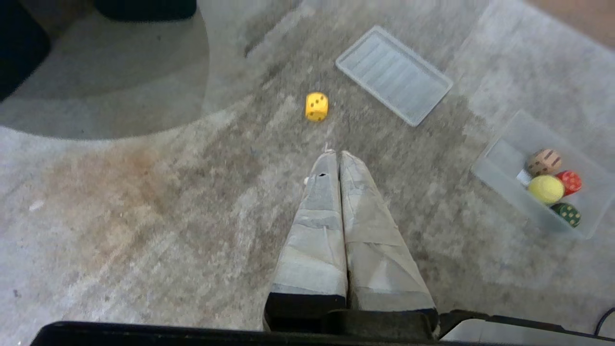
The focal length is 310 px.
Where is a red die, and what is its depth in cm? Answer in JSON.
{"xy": [569, 177], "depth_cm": 68.9}
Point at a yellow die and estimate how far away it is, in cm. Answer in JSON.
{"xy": [317, 101], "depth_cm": 70.5}
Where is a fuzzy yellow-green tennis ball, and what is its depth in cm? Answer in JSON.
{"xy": [545, 186], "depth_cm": 67.9}
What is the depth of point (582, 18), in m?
0.942
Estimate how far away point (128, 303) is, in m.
0.590
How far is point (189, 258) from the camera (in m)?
0.625
